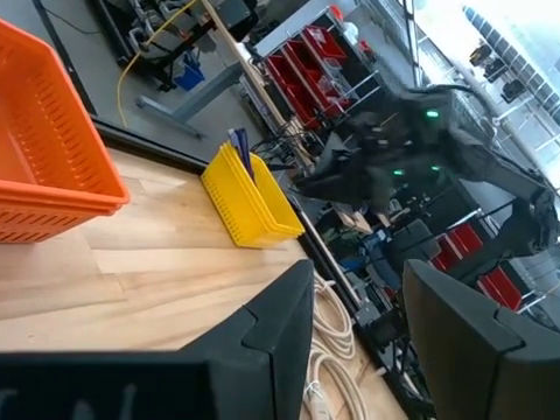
The side of the image the yellow bin at (x=260, y=219) must move toward to reach the orange bin at (x=40, y=147) is the left.
the orange bin at (x=40, y=147) is the destination; in depth from the camera, the yellow bin at (x=260, y=219) goes closer
Toward the orange bin at (x=40, y=147), the yellow bin at (x=260, y=219) must move in the image in this vertical direction: up.
